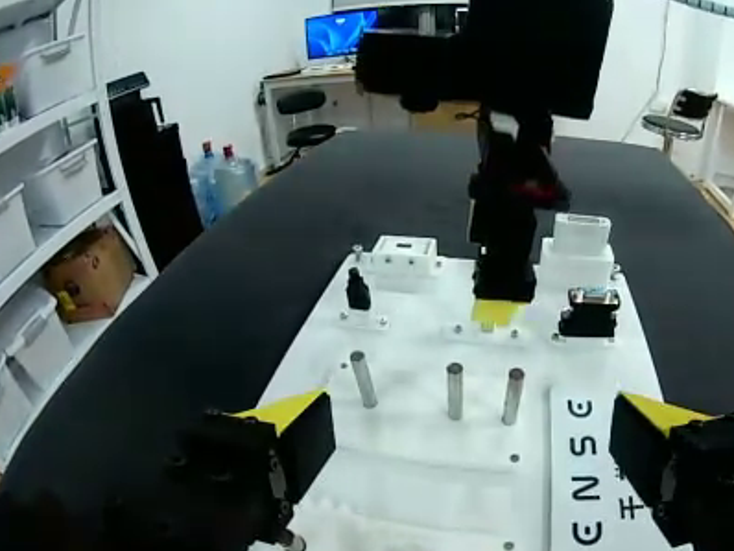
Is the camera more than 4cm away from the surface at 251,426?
yes
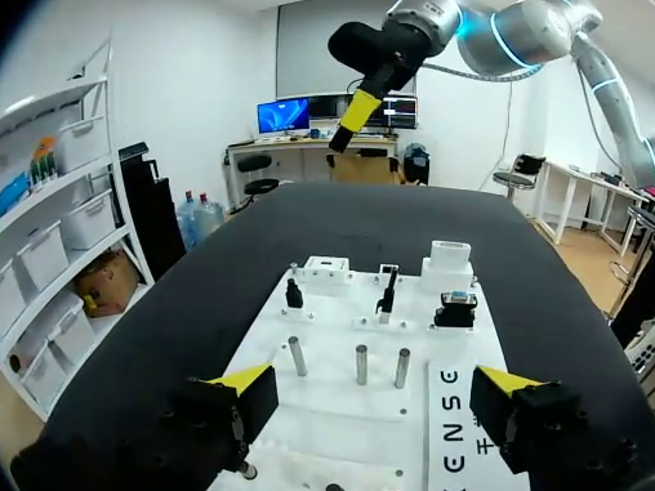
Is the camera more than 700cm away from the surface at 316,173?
no
